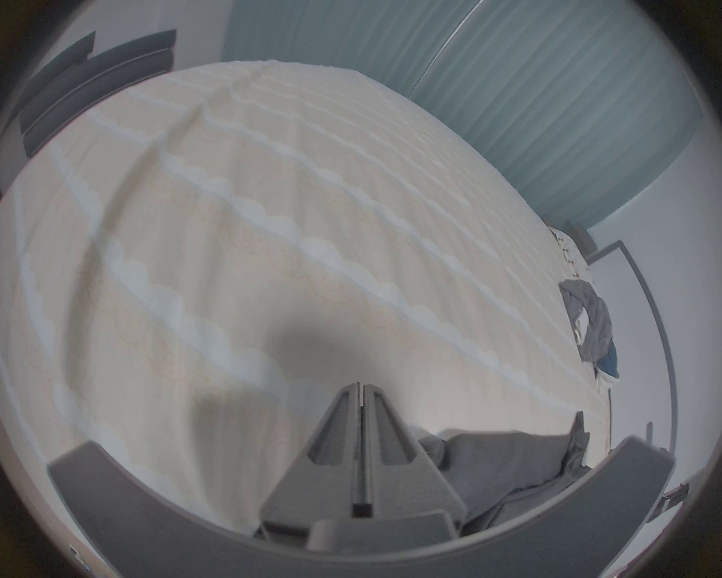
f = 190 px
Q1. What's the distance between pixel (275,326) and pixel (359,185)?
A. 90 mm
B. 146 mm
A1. B

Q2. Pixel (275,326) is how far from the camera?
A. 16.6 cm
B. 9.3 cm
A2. B

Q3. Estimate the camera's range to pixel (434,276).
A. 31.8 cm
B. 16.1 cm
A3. B

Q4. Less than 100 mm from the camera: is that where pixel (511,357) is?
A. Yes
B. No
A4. B

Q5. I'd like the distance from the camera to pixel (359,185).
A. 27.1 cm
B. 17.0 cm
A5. B

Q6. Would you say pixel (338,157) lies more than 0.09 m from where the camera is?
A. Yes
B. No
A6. A

